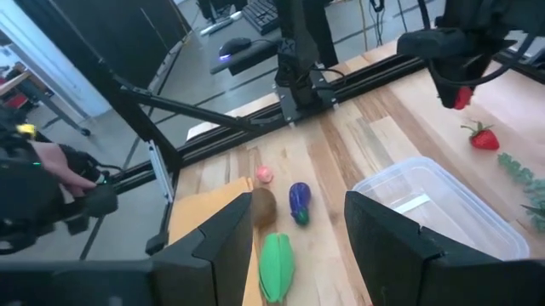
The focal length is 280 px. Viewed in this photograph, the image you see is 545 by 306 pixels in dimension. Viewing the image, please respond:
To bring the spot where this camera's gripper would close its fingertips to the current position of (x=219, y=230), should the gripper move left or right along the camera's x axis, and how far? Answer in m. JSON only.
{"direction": "left", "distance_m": 0.025}

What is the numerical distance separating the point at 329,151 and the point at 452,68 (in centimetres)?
26.1

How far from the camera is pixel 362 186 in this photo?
388mm

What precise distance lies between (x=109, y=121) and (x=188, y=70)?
1.34 meters

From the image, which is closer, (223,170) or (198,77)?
(223,170)

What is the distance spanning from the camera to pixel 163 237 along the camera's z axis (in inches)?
21.06

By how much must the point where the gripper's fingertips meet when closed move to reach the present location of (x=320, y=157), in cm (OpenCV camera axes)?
(7.9, -1.3, 42.6)

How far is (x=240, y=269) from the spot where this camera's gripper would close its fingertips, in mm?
38

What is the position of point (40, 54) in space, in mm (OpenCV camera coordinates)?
(-2876, -1231, 3376)

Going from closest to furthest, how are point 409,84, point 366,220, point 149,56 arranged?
point 366,220 < point 409,84 < point 149,56

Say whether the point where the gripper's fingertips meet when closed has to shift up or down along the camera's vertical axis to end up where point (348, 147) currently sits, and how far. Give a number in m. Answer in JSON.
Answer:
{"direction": "up", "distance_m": 0.032}

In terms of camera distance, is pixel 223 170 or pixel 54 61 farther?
pixel 54 61

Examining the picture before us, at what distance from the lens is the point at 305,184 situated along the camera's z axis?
0.47 metres

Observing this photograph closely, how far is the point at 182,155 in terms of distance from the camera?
0.71 metres

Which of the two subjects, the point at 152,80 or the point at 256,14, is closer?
the point at 256,14

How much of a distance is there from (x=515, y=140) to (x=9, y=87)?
15.022 ft

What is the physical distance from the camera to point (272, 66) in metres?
3.14

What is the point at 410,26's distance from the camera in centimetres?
251.9

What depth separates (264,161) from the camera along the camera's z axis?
0.59m

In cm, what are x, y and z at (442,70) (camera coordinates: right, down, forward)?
(19.8, -9.9, 32.2)

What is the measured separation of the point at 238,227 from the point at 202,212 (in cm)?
47.5

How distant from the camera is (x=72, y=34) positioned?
1.587ft

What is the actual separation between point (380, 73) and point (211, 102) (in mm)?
2616

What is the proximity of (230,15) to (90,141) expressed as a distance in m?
3.08

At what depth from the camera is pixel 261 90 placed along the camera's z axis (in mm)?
2779

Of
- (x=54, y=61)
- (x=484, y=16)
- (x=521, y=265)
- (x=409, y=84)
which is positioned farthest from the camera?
(x=54, y=61)

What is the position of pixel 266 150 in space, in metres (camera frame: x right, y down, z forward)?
(-0.016, -0.008, 0.617)
